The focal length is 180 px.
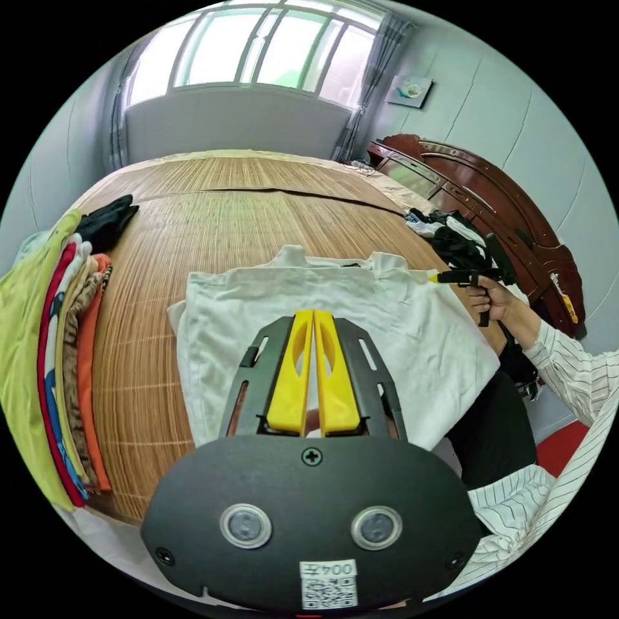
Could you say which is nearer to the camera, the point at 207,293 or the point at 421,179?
the point at 207,293

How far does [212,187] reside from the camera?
0.920m

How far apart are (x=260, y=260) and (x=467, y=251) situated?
1.477m

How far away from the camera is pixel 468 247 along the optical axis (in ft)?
3.429

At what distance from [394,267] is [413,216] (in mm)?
1099

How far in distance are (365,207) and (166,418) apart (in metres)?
1.674

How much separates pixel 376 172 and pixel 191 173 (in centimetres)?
289.5

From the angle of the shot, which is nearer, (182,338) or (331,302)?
(182,338)

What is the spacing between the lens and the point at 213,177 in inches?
40.43

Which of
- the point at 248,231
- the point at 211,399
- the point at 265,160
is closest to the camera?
the point at 211,399

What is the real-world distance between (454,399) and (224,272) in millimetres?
899

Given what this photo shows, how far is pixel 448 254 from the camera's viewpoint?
1152 millimetres

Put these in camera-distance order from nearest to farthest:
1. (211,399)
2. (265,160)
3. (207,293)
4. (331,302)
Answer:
(211,399) → (207,293) → (331,302) → (265,160)

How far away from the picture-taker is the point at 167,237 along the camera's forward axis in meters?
0.586

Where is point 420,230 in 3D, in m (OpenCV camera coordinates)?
(0.959, -0.743, 1.322)

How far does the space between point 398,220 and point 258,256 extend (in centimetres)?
136.8

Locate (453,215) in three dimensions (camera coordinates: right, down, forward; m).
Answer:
(1.709, -1.197, 1.581)

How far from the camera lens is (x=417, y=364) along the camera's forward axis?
20.97 inches

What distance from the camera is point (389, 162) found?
2.345 meters

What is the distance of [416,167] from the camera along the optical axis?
6.530ft

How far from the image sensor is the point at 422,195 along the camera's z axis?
6.583ft

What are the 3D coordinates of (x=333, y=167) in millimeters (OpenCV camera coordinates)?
(309, -2076, 2057)

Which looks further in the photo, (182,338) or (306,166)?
(306,166)
